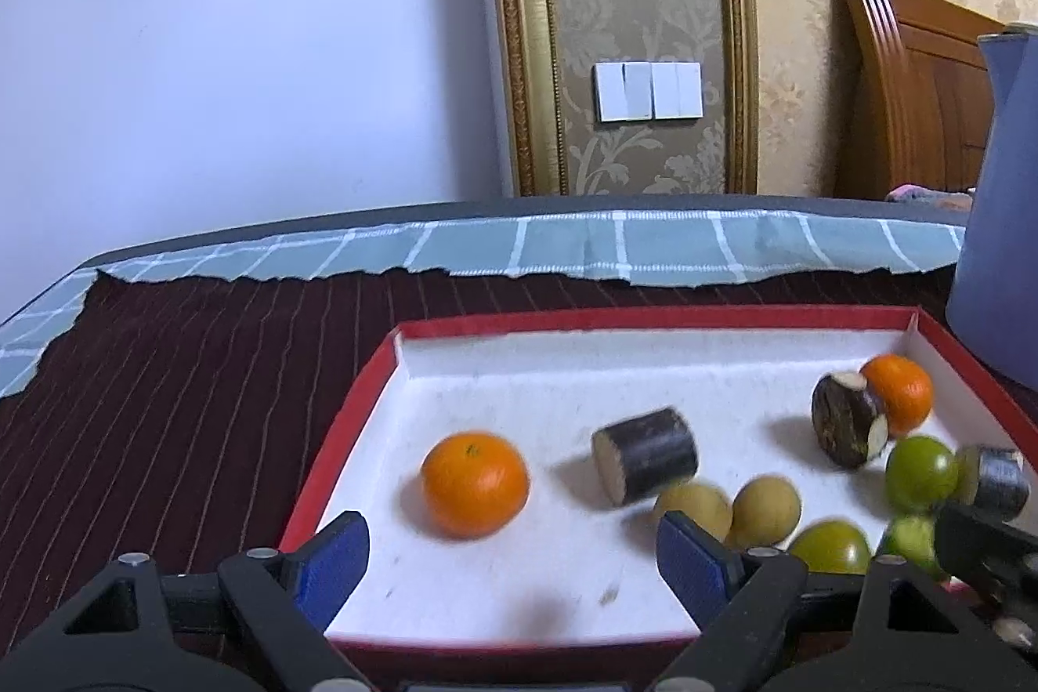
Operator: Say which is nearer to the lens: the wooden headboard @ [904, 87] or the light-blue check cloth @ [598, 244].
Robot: Pretty sure it's the light-blue check cloth.
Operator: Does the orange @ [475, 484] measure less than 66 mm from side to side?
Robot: yes
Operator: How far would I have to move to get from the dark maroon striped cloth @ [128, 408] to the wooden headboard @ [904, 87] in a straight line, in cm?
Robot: Roughly 117.9 cm in a straight line.
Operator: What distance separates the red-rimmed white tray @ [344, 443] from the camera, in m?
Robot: Close to 0.244 m.
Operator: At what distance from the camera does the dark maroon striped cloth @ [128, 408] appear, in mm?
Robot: Depth: 335 mm.
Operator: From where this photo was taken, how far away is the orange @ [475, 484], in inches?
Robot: Roughly 8.5 in.
